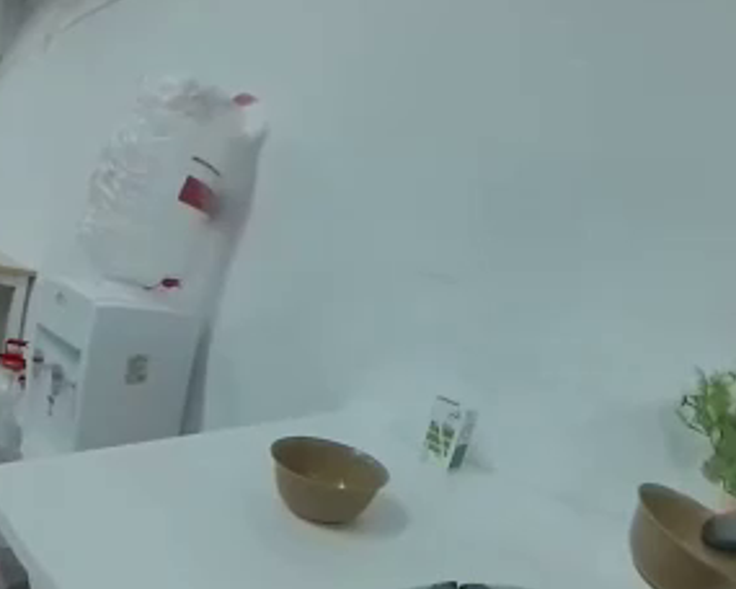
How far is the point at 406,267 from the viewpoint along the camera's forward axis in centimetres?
76.7

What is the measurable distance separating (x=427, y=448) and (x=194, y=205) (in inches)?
28.91

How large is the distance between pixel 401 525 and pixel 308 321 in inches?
21.40

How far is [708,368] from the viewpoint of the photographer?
48.7 centimetres

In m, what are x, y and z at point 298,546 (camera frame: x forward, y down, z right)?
(0.278, 0.200, -0.065)

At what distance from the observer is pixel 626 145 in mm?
630

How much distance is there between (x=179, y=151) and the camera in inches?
33.20

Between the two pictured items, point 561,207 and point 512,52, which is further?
point 512,52

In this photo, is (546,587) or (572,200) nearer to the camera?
(546,587)

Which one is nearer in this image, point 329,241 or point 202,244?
point 329,241

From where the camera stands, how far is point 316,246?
0.871 meters

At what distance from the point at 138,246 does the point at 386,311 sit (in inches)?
21.95

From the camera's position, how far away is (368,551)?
0.293 metres

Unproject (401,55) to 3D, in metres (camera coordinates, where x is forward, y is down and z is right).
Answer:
(0.891, -0.564, 0.058)

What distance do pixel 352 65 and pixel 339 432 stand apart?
0.851 meters

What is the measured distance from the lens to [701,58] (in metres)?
0.597

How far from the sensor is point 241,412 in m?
0.880

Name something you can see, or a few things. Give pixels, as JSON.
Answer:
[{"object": "held bowl", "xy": [675, 546]}]
